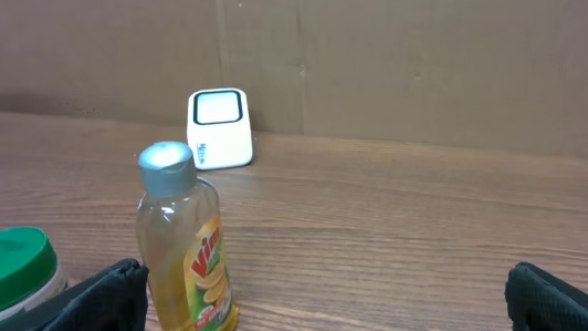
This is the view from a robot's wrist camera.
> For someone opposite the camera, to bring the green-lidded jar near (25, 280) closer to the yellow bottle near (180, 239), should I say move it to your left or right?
Left.
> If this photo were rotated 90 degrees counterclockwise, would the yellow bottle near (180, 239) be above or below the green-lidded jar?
Above.
